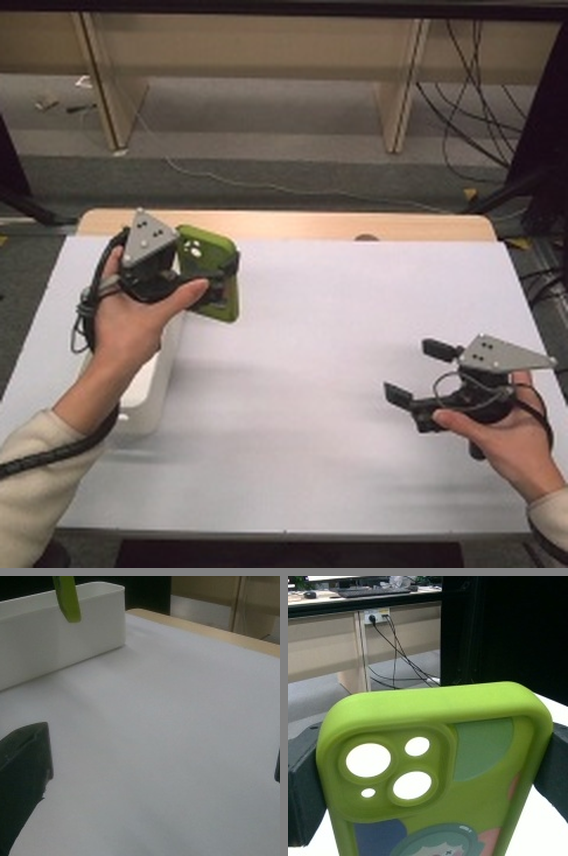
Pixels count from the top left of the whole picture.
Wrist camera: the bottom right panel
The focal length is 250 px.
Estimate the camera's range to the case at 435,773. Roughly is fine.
about 8 centimeters
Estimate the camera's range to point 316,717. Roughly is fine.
about 176 centimeters
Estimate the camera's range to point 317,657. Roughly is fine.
about 151 centimeters
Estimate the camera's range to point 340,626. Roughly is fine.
about 150 centimeters
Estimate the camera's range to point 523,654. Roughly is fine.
about 128 centimeters
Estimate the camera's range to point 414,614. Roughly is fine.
about 174 centimeters
